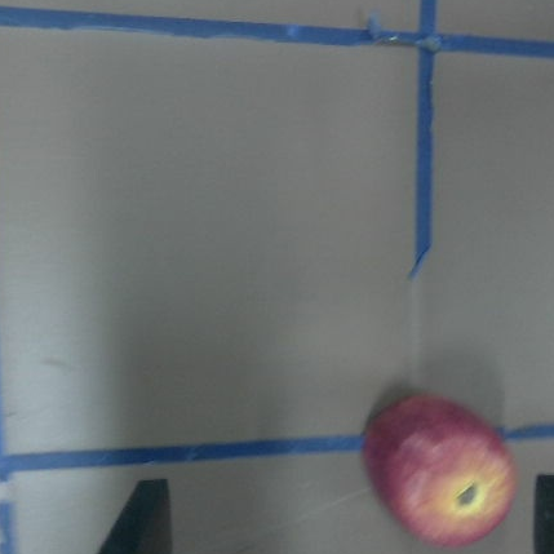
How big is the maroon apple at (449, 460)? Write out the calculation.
Real size ~ 7.0 cm
Edge pixels: (388, 506), (493, 429)
Size in the image = sqrt((493 - 388)**2 + (506 - 429)**2) = 130 px
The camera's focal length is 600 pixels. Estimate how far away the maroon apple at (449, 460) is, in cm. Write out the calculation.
Distance = focal length * real size / size in the image = 600 * 7.0 / 130 = 32.3 cm
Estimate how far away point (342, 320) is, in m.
0.35
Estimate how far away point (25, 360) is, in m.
0.32
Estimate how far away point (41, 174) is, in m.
0.32
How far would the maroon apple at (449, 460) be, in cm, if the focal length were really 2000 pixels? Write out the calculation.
Distance = focal length * real size / size in the image = 2000 * 7.0 / 130 = 107.7 cm
